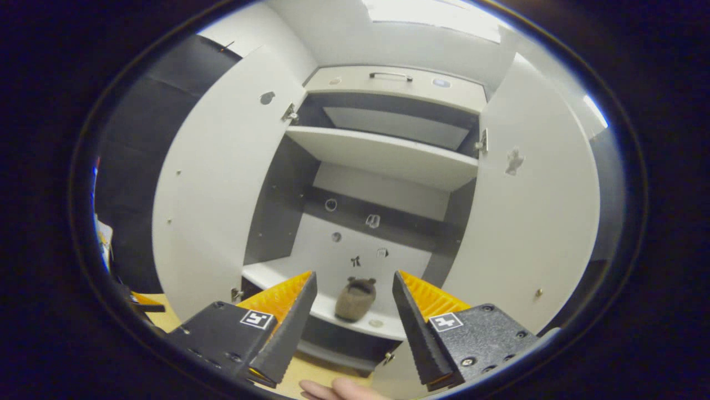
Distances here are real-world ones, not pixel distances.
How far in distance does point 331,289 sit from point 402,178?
20.74 inches

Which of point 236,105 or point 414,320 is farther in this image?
point 236,105

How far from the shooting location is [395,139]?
356 millimetres

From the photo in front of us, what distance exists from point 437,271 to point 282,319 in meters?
0.430

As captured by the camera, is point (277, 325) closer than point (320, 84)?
Yes

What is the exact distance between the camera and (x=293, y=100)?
0.394 metres

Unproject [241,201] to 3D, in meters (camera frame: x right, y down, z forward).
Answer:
(-0.269, -0.007, 0.351)

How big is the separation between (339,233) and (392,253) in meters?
0.204

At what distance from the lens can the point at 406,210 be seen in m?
0.587

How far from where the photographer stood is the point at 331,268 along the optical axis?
1.990 ft

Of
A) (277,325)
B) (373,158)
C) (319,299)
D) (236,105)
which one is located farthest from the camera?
(373,158)

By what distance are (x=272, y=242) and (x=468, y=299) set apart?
0.555 meters

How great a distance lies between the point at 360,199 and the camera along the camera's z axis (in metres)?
0.635

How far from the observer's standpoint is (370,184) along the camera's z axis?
639mm

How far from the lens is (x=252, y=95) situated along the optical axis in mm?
261

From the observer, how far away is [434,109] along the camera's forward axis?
0.375m

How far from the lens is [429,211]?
567mm

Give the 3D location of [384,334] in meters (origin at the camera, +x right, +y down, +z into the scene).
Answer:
(0.062, 0.328, 0.289)

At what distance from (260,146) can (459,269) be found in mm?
503

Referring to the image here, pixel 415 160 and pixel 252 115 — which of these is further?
pixel 415 160

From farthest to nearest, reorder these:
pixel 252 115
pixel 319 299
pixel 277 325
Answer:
pixel 319 299
pixel 252 115
pixel 277 325

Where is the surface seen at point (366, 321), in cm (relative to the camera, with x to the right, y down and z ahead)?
(2.4, 32.1, 34.0)

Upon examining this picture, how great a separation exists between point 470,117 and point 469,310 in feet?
1.573
